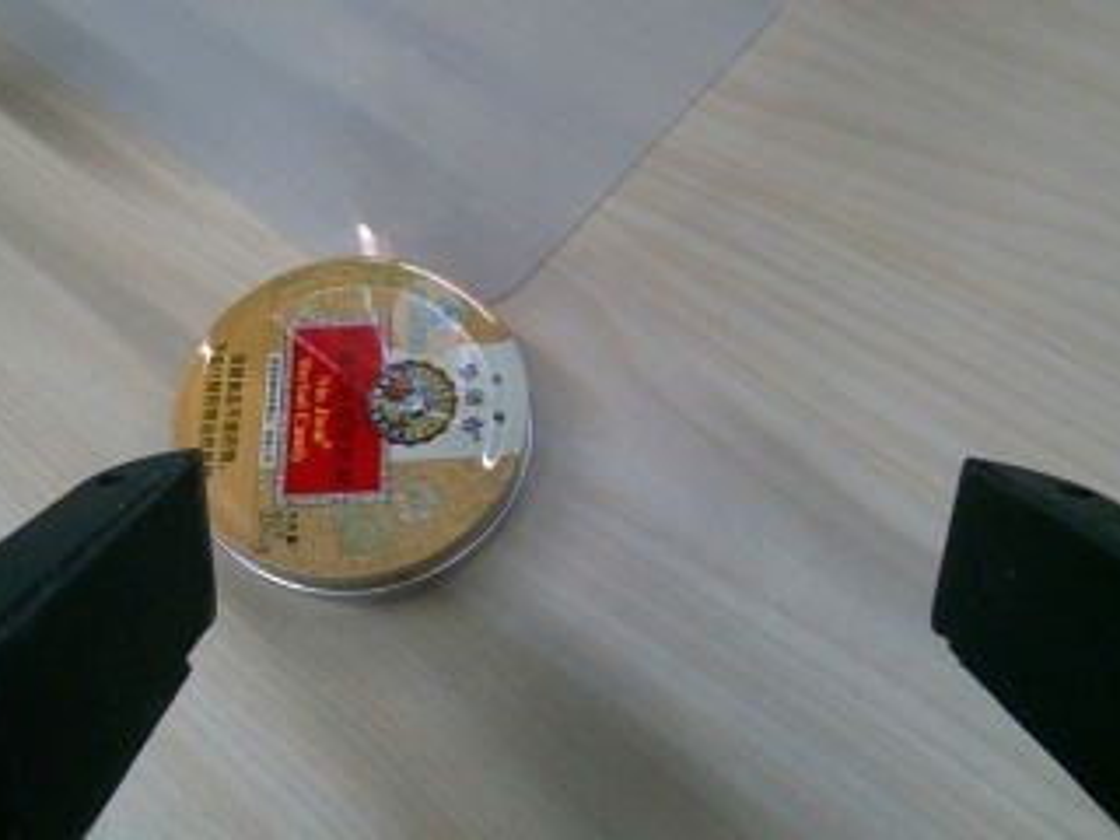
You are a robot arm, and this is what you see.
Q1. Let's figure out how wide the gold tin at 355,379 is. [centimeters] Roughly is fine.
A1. My estimate is 7 centimeters.

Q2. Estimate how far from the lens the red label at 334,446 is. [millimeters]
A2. About 146 millimeters.

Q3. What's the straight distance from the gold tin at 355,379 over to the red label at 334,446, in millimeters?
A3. Approximately 15 millimeters.

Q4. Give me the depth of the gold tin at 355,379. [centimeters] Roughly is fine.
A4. Depth: 15 centimeters.

